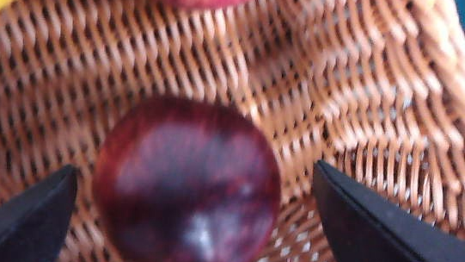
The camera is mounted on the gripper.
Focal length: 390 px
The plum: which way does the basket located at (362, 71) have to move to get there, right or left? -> left
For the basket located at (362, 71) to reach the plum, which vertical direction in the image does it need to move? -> down
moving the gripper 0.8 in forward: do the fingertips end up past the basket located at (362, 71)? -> no
